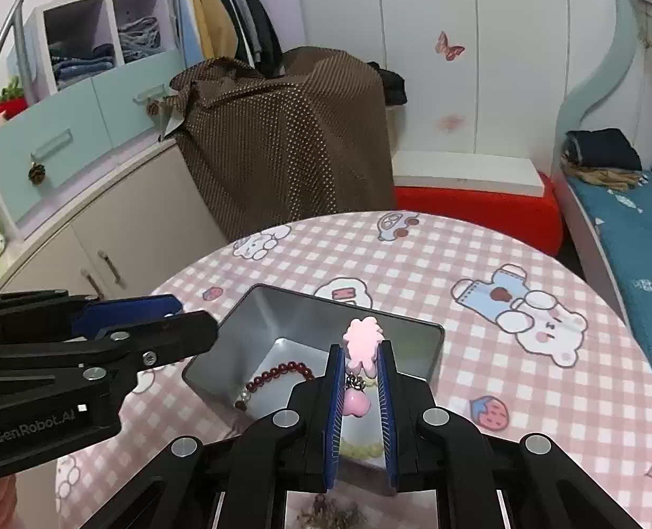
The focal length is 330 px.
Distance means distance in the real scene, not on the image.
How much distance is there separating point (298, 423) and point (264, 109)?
2.712ft

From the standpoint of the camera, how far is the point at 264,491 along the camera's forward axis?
55 millimetres

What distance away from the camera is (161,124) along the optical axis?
2.905 feet

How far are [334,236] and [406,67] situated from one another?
1.209m

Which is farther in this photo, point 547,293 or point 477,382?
point 547,293

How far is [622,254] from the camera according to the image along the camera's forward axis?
0.636m

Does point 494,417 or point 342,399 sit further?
point 494,417

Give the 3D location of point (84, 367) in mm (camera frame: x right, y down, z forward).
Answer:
(-69, 28, 71)

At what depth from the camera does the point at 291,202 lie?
0.850 m

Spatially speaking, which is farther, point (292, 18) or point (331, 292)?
point (292, 18)

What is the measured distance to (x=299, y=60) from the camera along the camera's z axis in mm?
1145

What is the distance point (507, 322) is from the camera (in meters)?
0.252

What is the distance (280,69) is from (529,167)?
3.844 feet

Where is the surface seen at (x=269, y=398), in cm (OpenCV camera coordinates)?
(-4.6, 10.5, 24.1)

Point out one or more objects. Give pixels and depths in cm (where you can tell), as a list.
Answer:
- red bracelet (273, 374)
- tin (306, 323): 25.0 cm
- pink flower earring (362, 341): 12.6 cm

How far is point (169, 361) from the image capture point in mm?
110

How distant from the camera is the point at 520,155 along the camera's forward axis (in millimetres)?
1266

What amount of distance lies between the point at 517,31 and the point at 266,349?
1.467 meters
